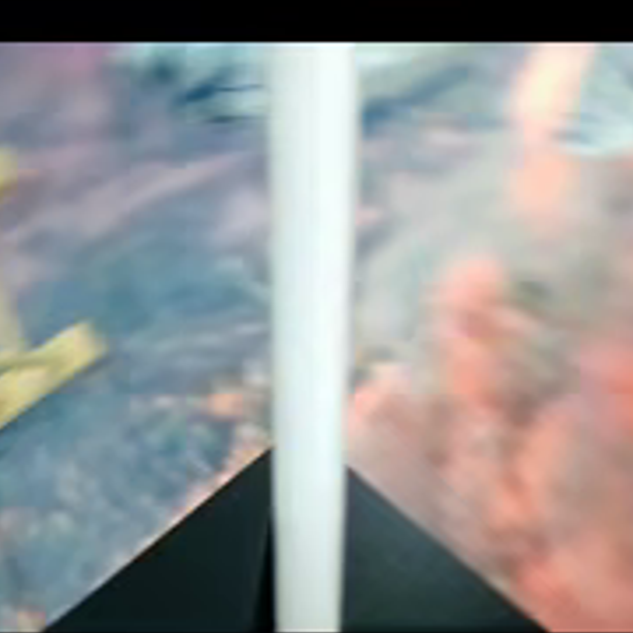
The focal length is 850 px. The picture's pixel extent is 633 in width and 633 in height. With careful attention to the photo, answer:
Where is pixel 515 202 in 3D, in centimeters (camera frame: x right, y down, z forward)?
(8.8, -5.1, 38.3)

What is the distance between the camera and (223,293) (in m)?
0.409

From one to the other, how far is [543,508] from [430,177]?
0.157 meters

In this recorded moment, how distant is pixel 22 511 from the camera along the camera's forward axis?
0.432 m

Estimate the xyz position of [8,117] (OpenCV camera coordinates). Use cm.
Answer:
(-15.7, -10.2, 42.9)

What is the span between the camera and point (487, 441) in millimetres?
384

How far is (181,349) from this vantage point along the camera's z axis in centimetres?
41.5

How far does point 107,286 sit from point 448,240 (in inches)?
6.64

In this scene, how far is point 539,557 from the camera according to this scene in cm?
38.0

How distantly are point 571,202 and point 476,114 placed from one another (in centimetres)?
5.7

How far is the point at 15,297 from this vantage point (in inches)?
16.89

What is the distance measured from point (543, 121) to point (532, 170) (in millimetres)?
22

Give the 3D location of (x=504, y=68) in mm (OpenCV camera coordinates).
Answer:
(83, -110, 384)

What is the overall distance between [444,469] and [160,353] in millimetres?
149

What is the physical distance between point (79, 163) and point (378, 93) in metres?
0.152

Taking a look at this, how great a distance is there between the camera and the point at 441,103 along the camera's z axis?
389mm

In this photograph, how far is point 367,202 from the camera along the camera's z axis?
0.395 metres

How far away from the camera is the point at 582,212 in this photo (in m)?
0.378
